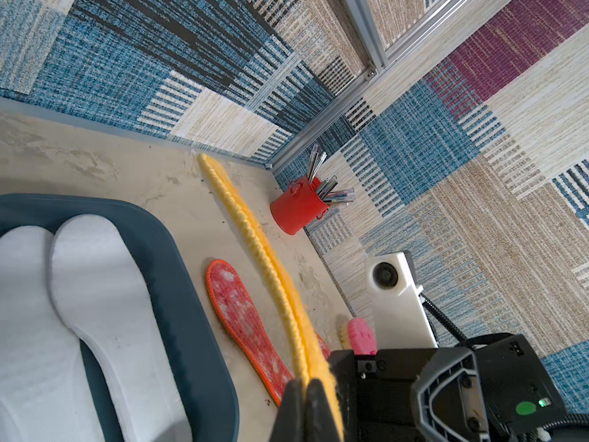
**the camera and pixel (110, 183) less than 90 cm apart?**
Yes.

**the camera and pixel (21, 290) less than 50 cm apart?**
Yes.

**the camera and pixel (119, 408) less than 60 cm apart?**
Yes.

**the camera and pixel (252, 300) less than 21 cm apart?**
No.

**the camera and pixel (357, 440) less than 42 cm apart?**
Yes.

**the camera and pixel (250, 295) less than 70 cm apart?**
Yes.

